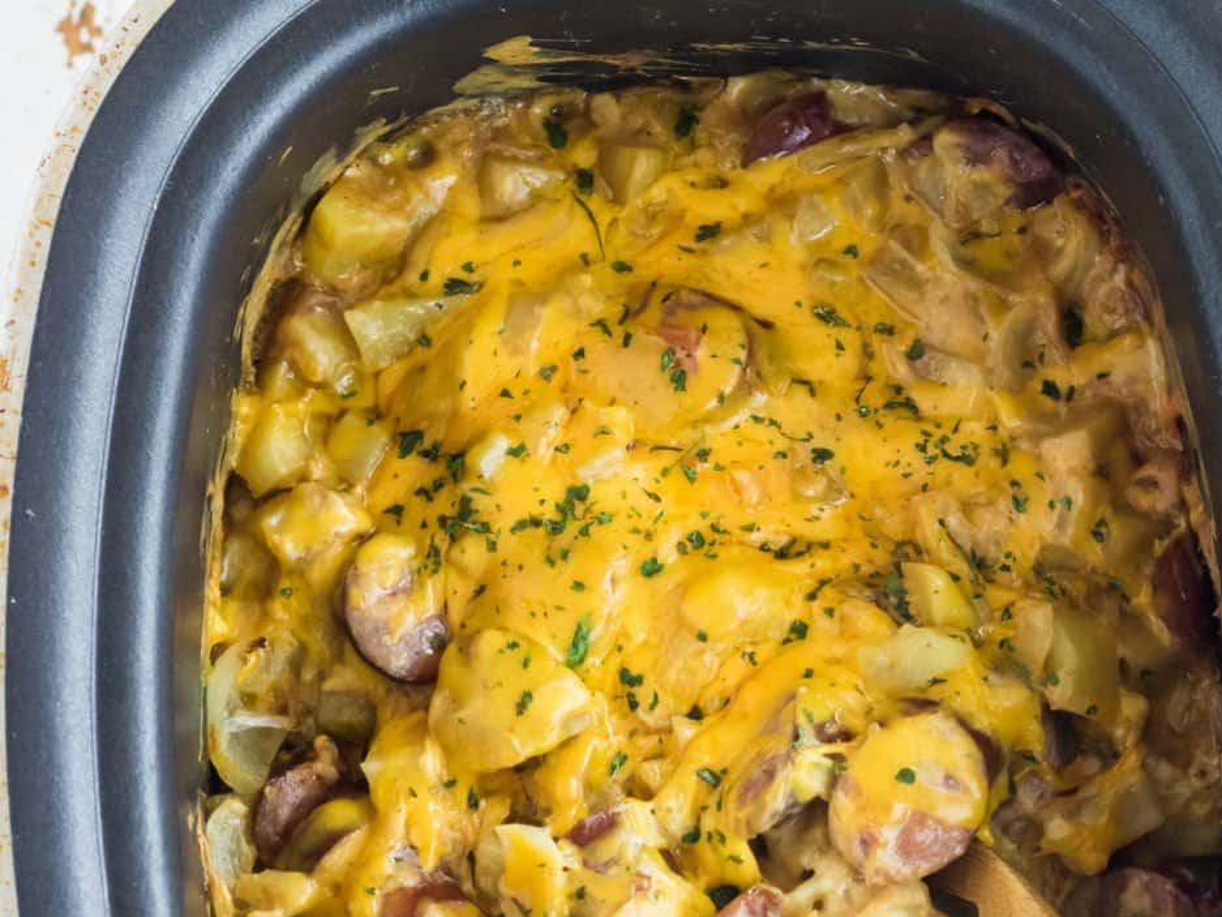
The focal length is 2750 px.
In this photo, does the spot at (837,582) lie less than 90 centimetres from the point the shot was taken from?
yes
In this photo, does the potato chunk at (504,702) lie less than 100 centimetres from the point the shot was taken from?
yes
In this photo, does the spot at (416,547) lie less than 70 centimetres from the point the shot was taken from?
yes
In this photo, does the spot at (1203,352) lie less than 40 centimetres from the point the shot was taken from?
no
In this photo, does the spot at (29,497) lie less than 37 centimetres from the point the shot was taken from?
no
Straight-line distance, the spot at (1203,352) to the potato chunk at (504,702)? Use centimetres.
approx. 15 centimetres
